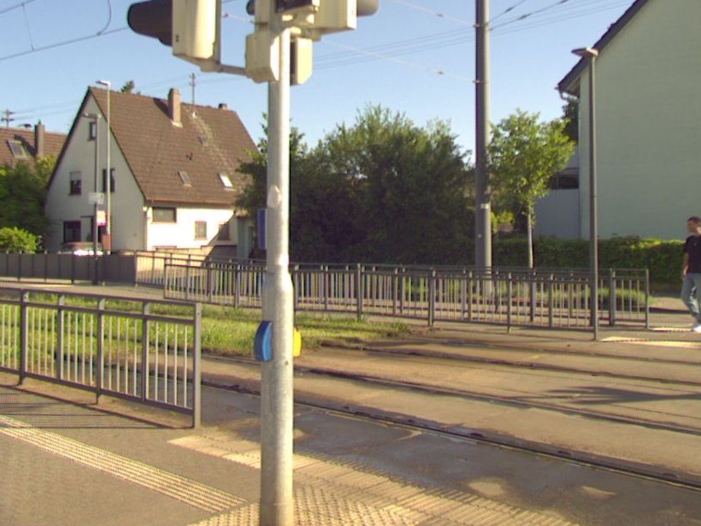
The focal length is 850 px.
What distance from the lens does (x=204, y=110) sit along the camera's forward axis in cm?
5429

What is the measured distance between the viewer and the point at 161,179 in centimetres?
4627

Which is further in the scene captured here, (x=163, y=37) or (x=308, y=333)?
(x=308, y=333)

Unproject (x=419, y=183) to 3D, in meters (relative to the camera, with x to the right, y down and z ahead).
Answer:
(2.25, -2.55, 28.06)

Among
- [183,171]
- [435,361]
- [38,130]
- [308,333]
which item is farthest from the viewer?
[38,130]

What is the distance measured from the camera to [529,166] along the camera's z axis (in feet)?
72.9

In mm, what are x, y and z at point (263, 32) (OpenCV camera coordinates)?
(-425, -1088, 4067)

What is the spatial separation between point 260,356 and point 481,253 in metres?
13.3

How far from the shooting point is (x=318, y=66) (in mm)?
4226

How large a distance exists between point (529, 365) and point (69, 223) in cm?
4293

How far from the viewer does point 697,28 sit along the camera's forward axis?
91.1ft

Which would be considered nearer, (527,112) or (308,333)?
(308,333)

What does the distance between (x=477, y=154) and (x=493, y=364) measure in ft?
44.2

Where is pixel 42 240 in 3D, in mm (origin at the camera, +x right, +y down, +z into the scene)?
(-20100, -1422, 54815)

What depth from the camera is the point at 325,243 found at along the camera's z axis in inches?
1247

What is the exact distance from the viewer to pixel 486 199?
23.1 metres

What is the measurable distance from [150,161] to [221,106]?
10587mm

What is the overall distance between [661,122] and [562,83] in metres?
3.62

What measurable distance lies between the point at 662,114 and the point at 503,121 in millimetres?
8990

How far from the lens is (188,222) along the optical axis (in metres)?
47.2

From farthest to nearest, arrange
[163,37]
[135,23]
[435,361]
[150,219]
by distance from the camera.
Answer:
[150,219] > [435,361] > [163,37] > [135,23]

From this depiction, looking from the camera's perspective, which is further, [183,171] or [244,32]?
[183,171]

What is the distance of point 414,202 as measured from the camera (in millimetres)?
28267
